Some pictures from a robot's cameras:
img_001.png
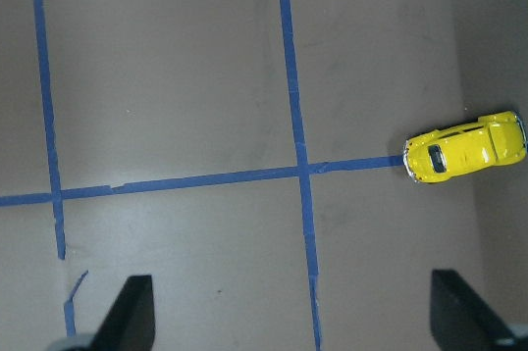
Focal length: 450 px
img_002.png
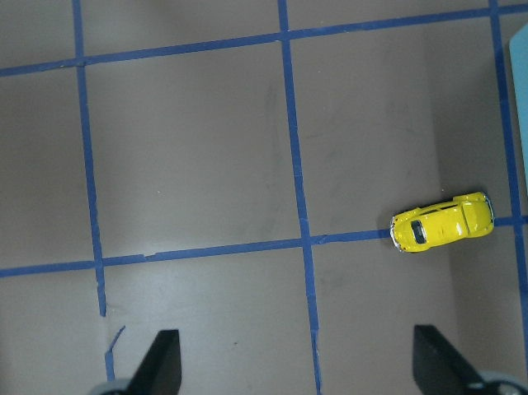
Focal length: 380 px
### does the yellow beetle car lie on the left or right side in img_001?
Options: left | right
right

